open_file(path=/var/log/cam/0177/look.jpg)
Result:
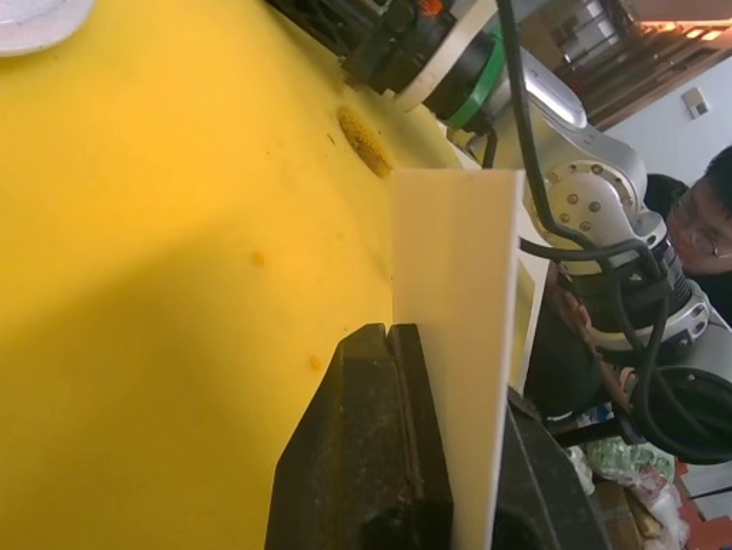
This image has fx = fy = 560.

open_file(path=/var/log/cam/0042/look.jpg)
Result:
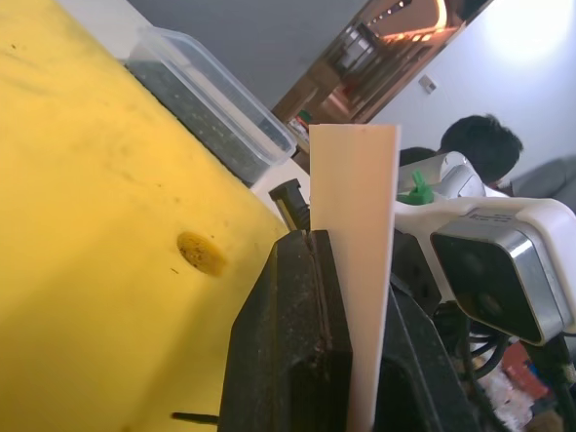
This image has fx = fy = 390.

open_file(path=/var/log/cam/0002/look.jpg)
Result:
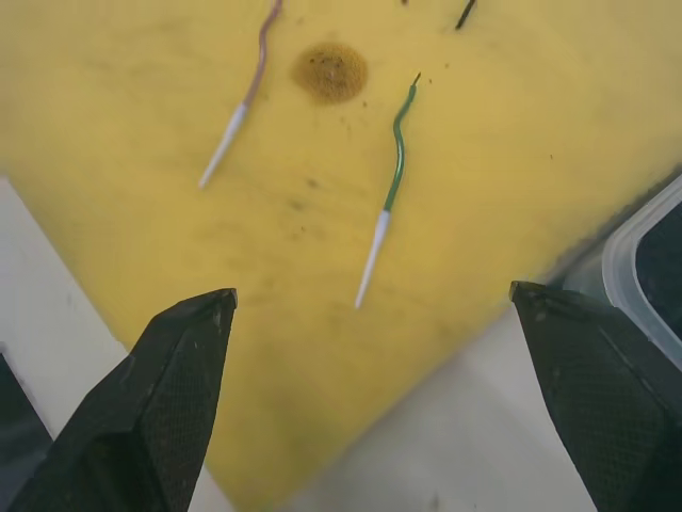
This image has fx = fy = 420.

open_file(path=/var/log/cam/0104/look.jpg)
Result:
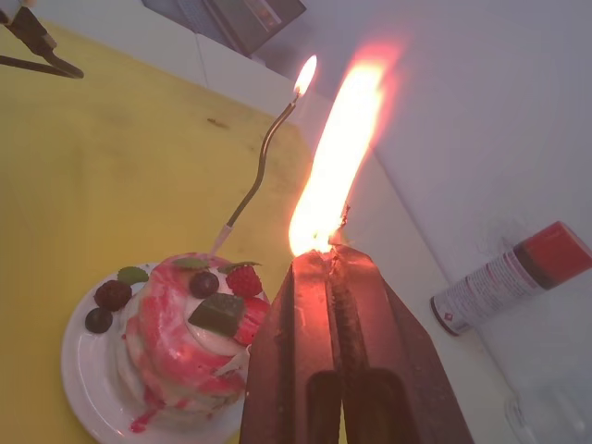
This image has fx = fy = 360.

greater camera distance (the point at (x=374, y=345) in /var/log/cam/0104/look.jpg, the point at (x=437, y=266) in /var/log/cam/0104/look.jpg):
the point at (x=437, y=266) in /var/log/cam/0104/look.jpg
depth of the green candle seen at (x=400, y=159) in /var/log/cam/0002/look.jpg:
18.3cm
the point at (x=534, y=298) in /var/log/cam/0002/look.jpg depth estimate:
9.1cm
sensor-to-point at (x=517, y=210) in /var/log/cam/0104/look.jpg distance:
61.1cm
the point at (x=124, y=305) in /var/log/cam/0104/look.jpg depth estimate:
20.9cm
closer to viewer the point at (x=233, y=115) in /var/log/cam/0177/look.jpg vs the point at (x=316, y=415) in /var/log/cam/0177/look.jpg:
the point at (x=316, y=415) in /var/log/cam/0177/look.jpg
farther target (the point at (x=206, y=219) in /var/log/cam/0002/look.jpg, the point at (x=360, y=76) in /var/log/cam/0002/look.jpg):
the point at (x=360, y=76) in /var/log/cam/0002/look.jpg
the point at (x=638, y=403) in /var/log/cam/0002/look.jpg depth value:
6.1cm
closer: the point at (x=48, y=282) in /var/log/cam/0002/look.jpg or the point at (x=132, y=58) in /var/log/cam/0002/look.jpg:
the point at (x=48, y=282) in /var/log/cam/0002/look.jpg
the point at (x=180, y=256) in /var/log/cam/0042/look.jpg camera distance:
25.1cm
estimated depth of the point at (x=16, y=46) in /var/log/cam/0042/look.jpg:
27.4cm
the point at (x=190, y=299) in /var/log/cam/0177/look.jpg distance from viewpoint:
14.2cm
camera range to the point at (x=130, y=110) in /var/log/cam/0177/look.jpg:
15.7cm
